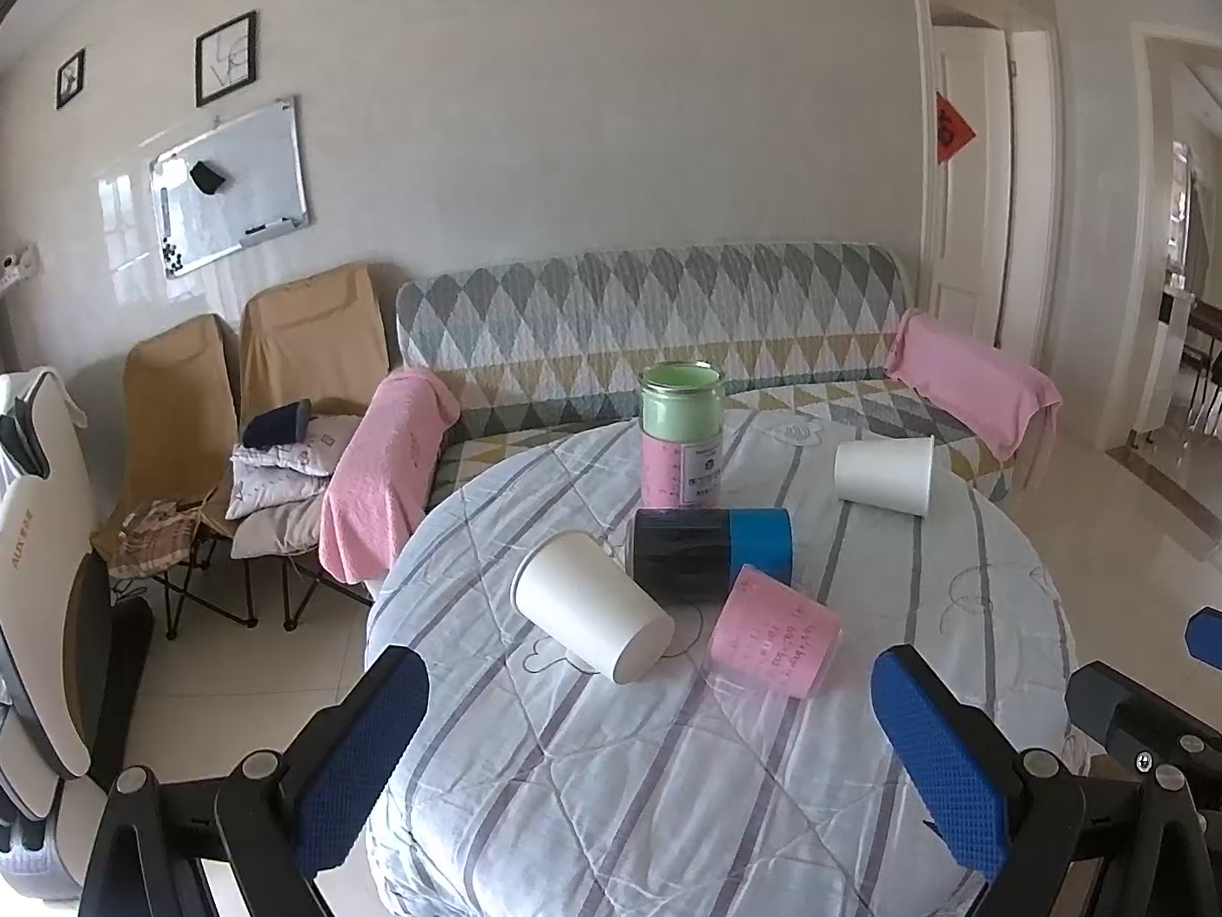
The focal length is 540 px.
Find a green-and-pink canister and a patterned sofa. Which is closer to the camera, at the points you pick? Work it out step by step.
Green-and-pink canister: at (681, 432), depth ≈ 39.4 cm
Patterned sofa: at (658, 330), depth ≈ 142.7 cm
Compare the depths: 39.4 < 142.7
Closer: green-and-pink canister
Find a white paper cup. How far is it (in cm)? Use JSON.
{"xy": [589, 606], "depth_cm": 30.7}
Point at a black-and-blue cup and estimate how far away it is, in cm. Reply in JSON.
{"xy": [712, 549], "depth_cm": 34.9}
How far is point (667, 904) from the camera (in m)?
0.20
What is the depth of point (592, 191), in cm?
139.2
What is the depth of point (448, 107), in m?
1.15
